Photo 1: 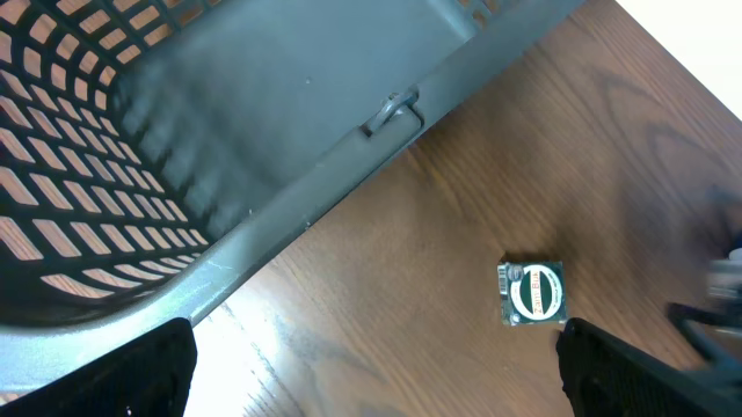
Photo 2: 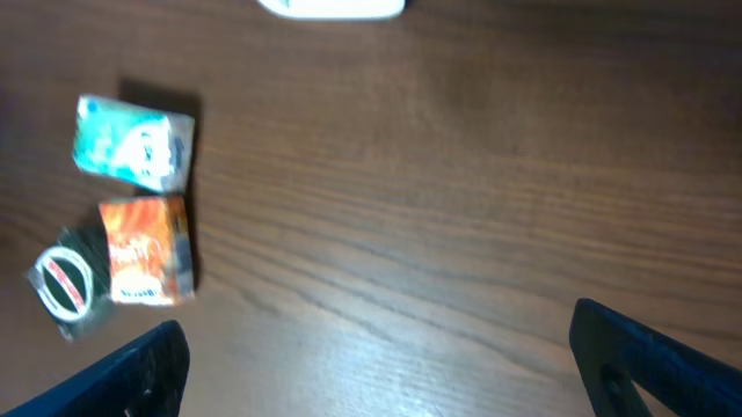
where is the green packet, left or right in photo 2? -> left
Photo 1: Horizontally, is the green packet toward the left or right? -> right
